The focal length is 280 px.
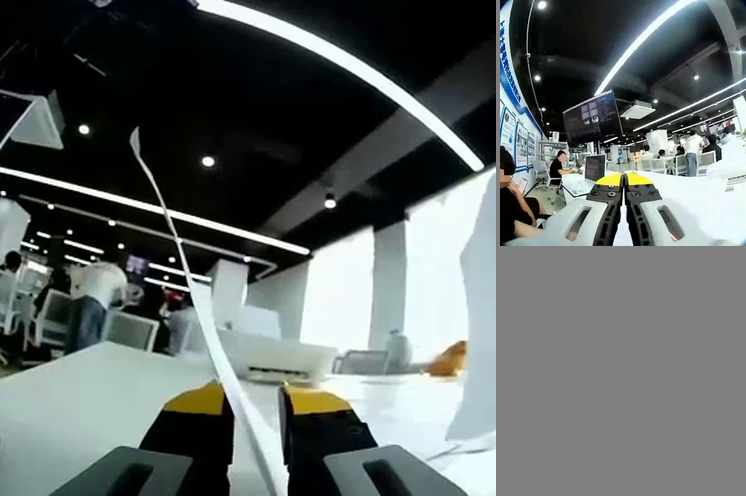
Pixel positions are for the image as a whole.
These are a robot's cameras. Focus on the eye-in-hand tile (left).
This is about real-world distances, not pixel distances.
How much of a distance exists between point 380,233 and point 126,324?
337.6 cm

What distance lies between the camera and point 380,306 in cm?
321.4

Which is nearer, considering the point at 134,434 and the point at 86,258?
the point at 134,434

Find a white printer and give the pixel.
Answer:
(272, 355)

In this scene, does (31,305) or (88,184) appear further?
(88,184)

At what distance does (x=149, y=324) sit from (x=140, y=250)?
4.213 meters

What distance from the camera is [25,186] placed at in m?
4.155

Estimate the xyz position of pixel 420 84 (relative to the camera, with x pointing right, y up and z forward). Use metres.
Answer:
(1.352, 1.306, 1.581)

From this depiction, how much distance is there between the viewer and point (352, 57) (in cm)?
134.8

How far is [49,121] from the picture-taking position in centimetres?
214.5

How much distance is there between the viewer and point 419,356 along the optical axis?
2100 millimetres

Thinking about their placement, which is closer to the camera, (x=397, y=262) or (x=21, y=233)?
(x=397, y=262)

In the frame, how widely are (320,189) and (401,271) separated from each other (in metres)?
1.466

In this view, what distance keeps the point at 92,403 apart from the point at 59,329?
243.2 cm

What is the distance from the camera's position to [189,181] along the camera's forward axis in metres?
3.854

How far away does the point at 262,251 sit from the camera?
19.698 ft

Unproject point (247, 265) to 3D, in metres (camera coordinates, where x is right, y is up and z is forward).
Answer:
(-0.028, -0.403, 6.581)

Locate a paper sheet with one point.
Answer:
(214, 343)

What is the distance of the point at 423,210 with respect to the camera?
2927mm

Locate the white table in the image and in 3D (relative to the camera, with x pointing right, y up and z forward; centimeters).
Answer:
[70, 401], at (-21.7, -18.3, 24.4)
